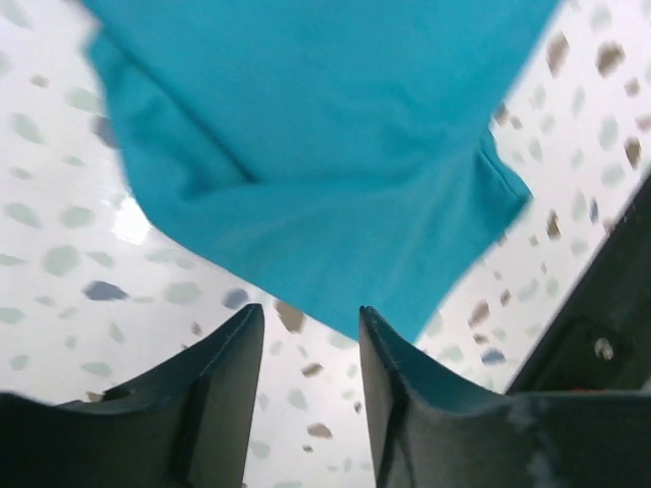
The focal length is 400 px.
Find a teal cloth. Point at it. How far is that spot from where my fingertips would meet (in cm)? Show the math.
Where the fingertips would meet: pixel (310, 312), depth: about 14.8 cm
Teal cloth: pixel (306, 141), depth: about 21.7 cm
Forward = object depth - fingertip depth = 21.7 - 14.8 = 6.9 cm
Right of the fingertips: about -0.6 cm
Down from the fingertips: about -8.2 cm
Straight-line distance = sqrt(forward^2 + right^2 + down^2) = sqrt(6.9^2 + (-0.6)^2 + (-8.2)^2) = 10.7 cm
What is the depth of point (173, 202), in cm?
20.3
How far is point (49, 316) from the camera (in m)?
0.221
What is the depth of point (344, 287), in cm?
25.1
